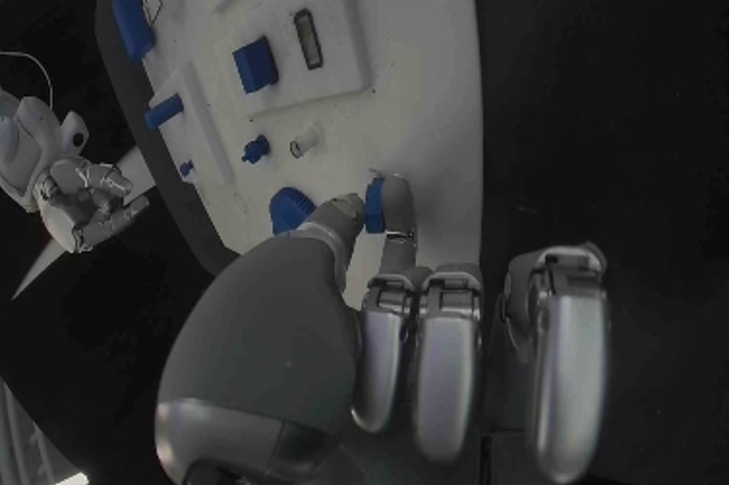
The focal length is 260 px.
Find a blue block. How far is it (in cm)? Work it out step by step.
Position in the image: (256, 66)
Edge pixels: (249, 45), (263, 88)
Apparent span = √((263 − 249)² + (88 − 45)²) = 45 px
Real span ≈ 2.0 cm
Depth = focal length × real span ÷ apparent span = 260 × 2.0 ÷ 45 = 11.6 cm
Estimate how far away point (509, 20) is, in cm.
7.1
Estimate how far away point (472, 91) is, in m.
0.090
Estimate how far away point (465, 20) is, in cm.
7.7
